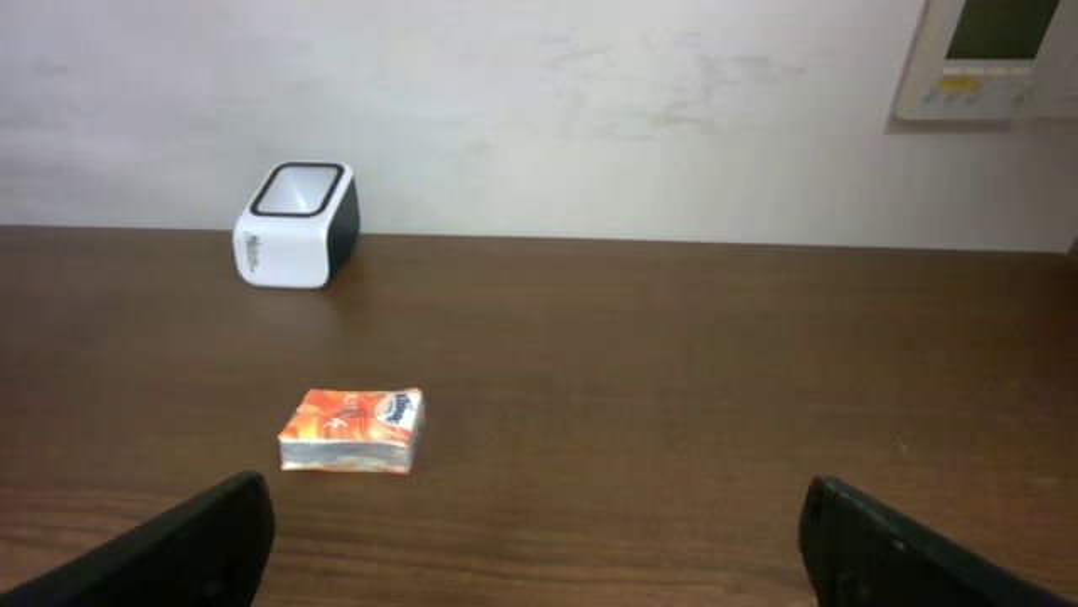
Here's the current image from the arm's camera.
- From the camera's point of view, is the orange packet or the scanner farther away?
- Probably the scanner.
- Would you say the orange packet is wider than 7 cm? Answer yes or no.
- No
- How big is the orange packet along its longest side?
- 7.9 cm, roughly.
